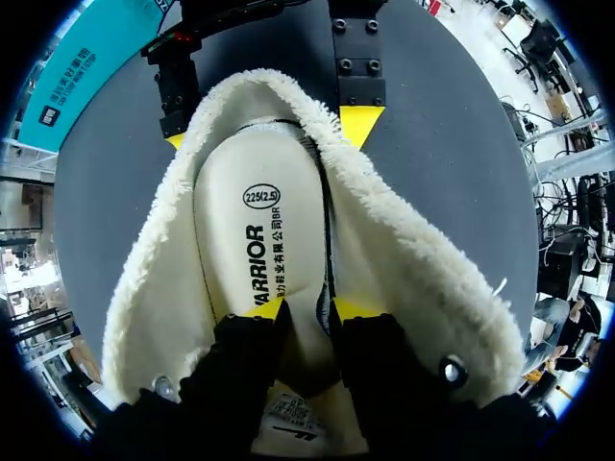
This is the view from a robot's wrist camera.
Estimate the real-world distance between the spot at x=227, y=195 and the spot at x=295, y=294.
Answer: roughly 5.9 cm
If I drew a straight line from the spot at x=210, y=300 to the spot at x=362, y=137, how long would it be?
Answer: roughly 10.8 cm
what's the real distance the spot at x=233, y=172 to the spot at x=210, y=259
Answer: roughly 4.4 cm
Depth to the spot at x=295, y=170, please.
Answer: roughly 8.8 cm
